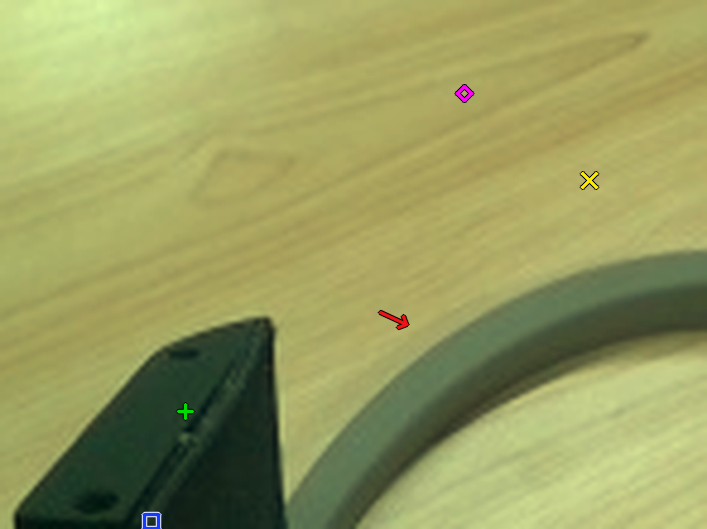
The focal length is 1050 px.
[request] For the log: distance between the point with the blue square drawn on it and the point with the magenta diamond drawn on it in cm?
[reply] 16.4
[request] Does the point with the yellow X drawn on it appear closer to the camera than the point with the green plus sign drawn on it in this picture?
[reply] Nope
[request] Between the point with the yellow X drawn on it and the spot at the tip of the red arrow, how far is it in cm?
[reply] 5.4
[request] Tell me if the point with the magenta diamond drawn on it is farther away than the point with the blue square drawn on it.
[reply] Yep
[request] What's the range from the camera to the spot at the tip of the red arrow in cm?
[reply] 18.7
